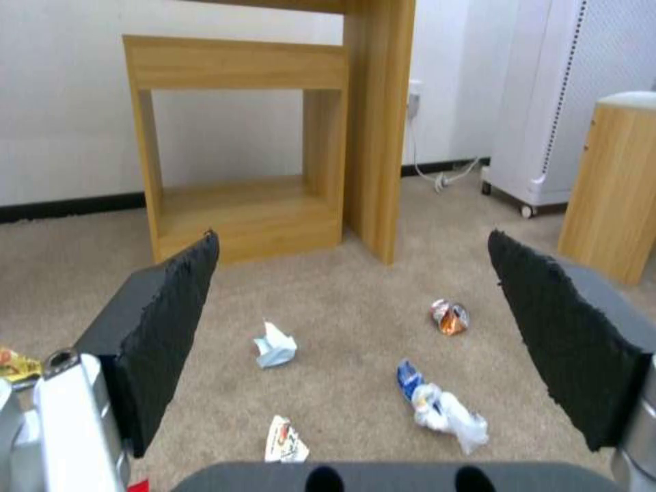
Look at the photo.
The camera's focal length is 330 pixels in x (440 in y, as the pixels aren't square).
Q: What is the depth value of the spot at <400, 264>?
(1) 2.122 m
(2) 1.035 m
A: (2) 1.035 m
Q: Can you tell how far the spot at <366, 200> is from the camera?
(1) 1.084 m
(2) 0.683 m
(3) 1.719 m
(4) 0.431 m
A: (1) 1.084 m
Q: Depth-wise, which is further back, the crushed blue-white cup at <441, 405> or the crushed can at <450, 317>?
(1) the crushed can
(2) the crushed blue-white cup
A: (1) the crushed can
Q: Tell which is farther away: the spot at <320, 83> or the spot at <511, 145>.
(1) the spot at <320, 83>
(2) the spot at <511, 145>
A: (2) the spot at <511, 145>
